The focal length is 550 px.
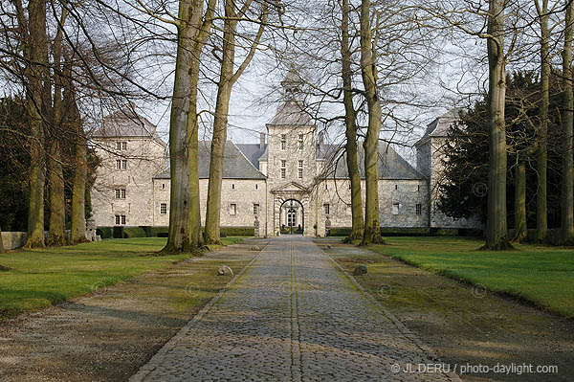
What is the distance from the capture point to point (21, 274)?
1203 centimetres

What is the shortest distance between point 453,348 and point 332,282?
5.78 m

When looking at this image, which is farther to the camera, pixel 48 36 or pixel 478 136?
pixel 478 136

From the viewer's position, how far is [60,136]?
29.5 ft

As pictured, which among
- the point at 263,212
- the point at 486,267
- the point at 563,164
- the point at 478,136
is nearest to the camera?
the point at 486,267

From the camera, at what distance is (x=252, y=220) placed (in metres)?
60.3

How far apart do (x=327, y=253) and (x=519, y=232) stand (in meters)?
11.4

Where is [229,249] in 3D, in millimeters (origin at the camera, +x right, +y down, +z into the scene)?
(-2573, 2595, 24625)

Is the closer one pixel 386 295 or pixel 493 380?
pixel 493 380

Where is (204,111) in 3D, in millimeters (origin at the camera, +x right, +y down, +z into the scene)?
(-3161, -3033, 21156)

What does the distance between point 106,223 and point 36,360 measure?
57520 mm

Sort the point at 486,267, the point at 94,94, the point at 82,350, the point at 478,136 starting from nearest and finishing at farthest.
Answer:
1. the point at 82,350
2. the point at 94,94
3. the point at 486,267
4. the point at 478,136

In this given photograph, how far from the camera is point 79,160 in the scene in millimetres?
24047

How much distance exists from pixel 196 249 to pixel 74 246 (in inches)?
348

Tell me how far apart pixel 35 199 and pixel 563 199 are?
870 inches

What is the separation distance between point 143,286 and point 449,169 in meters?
29.1

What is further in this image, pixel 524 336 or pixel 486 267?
pixel 486 267

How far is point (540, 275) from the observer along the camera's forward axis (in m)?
12.1

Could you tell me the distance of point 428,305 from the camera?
8.47m

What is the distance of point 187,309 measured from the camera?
7.97 meters

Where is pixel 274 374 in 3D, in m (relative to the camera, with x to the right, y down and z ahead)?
(-0.11, 1.50, 4.53)

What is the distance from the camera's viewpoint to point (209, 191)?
2666 cm

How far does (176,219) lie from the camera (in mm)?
18484
